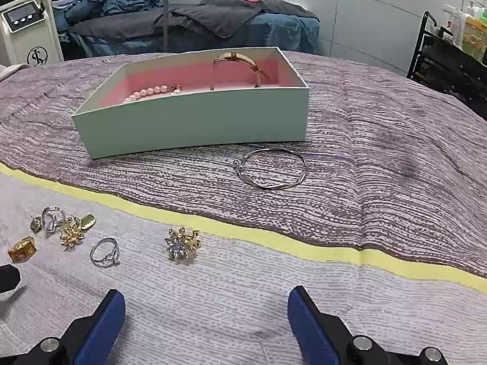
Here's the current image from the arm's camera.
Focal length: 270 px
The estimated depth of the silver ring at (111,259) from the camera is 0.150 m.
